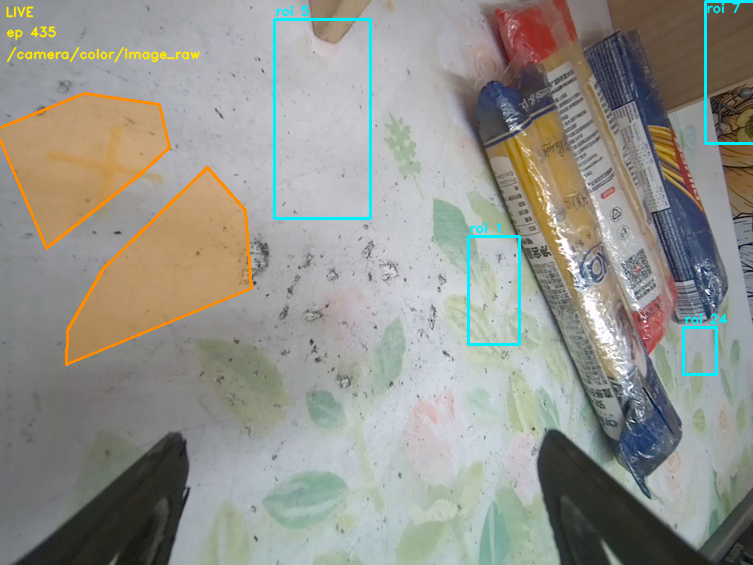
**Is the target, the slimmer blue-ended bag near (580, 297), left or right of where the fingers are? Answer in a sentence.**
Pretty sure it's right.

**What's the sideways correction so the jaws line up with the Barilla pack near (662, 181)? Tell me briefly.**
Around 10.9 inches right.

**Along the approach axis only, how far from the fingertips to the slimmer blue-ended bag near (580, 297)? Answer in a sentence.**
I'd say 5.3 inches.

